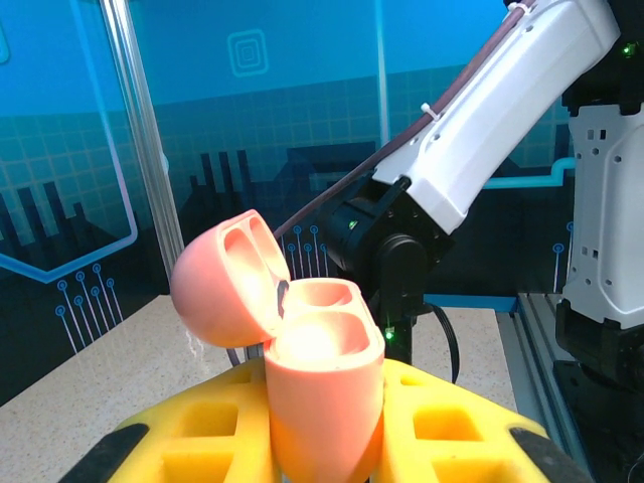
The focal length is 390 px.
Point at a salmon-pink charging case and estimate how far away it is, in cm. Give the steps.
Position in the image: (325, 342)
Edge pixels: (218, 225), (376, 463)
Span in pixels = √((376 − 218)² + (463 − 225)²) = 286 px
Actual span ≈ 4.9 cm
Distance from the camera = focal length × actual span / span in pixels = 390 × 4.9 / 286 = 6.7 cm
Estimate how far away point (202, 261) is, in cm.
6.1
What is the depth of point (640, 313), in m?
0.343
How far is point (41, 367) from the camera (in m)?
0.630
